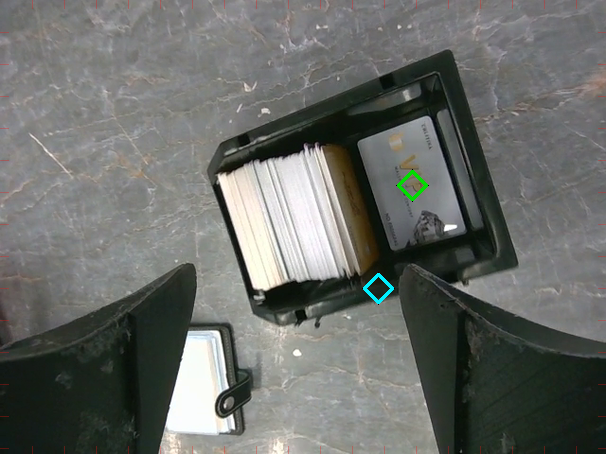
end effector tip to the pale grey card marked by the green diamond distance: 156mm
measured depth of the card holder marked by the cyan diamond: 212mm
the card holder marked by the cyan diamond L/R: right
